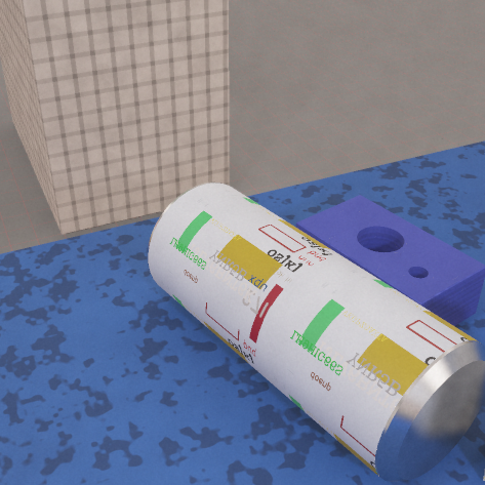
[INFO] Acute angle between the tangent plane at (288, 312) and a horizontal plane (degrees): 45
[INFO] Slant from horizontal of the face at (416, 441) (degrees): 90
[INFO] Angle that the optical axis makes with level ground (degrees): 35
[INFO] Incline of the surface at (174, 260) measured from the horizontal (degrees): 69
